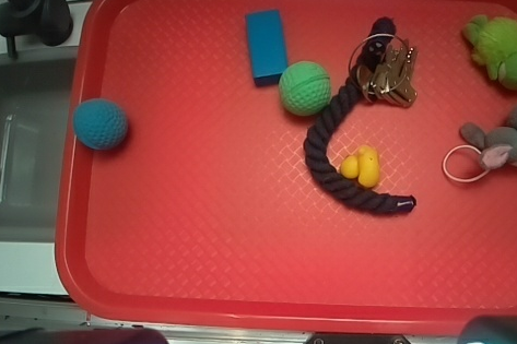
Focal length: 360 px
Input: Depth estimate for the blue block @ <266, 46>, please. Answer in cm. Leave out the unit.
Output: 29.8
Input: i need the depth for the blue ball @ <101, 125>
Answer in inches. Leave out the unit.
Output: 11.0
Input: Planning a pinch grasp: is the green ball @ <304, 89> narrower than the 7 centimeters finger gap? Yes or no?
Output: Yes
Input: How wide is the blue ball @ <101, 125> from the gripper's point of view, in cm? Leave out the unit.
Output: 4.1
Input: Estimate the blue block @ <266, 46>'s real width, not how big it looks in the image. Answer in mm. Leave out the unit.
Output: 31
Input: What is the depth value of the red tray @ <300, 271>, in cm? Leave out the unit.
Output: 29.1
